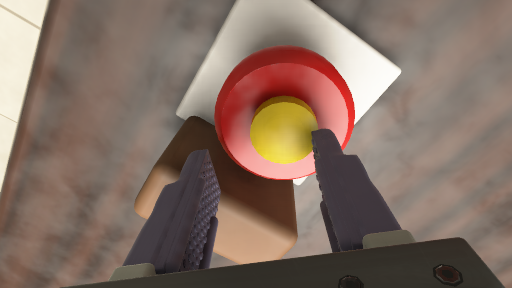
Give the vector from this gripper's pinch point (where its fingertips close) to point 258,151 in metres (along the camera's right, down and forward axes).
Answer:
(-0.003, -0.006, 0.003)

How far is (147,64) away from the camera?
222 mm

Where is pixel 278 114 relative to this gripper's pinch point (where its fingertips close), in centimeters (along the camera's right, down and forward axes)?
(0.7, -2.5, -1.0)

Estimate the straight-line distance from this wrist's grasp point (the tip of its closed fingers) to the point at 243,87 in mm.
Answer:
41

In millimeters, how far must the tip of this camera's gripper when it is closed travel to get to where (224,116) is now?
34

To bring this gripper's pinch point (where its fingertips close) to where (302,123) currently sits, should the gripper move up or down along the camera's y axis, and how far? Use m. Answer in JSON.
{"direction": "up", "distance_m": 0.020}

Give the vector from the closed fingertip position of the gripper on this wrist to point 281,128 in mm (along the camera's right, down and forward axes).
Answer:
(9, -18, -7)

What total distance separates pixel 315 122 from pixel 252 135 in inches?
1.30

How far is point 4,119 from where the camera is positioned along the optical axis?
3.627ft

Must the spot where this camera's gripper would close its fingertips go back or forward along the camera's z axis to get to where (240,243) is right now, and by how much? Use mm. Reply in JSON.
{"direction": "forward", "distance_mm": 26}

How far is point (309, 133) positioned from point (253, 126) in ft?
0.095

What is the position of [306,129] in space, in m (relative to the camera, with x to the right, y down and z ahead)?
(0.025, -0.007, 0.145)

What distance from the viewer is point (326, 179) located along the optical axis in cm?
10.6

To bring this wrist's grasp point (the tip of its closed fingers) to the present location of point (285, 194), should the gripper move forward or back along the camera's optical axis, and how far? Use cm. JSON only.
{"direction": "forward", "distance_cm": 5.4}

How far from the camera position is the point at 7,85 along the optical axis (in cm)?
103.9

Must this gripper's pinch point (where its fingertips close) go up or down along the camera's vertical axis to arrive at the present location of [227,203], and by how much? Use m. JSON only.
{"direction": "down", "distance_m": 0.025}

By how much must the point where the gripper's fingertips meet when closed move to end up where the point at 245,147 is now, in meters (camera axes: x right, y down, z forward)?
(-0.010, -0.008, 0.015)

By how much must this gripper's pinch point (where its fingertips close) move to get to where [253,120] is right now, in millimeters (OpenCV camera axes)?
(-5, -22, -4)

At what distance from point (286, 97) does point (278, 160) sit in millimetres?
34

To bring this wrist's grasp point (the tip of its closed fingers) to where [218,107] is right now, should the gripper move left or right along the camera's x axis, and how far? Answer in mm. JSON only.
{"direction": "left", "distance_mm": 25}
